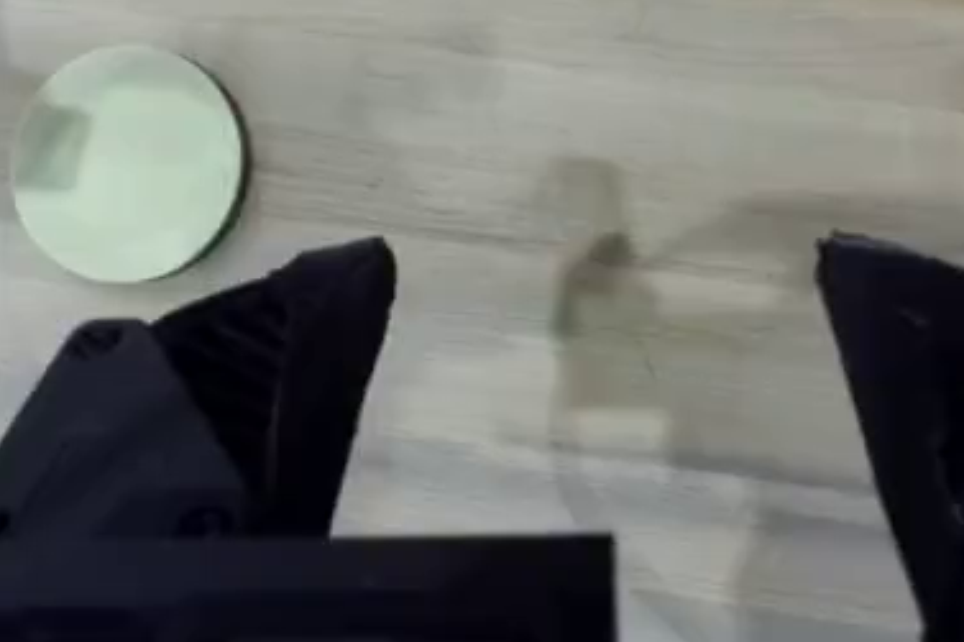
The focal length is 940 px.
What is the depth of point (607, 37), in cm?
44.5
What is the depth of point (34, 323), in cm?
45.4
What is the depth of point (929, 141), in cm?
43.2
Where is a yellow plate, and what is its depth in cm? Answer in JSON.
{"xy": [131, 154], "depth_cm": 45.6}
